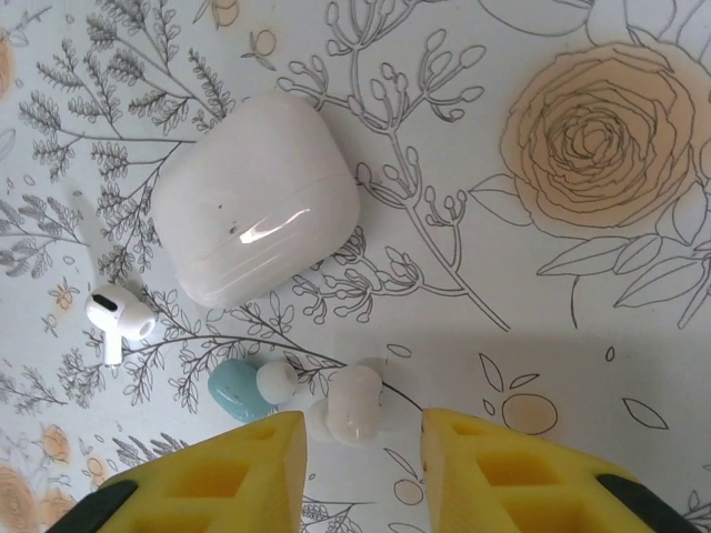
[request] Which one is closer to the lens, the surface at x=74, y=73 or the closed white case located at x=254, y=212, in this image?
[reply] closed white case located at x=254, y=212
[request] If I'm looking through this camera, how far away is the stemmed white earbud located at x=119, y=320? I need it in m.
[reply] 0.145
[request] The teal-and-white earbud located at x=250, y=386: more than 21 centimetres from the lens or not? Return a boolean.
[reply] false
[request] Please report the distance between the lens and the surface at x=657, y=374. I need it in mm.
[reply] 93
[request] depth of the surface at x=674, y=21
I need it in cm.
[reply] 8.4
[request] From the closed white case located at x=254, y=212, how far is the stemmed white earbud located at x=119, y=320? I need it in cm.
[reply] 7.5
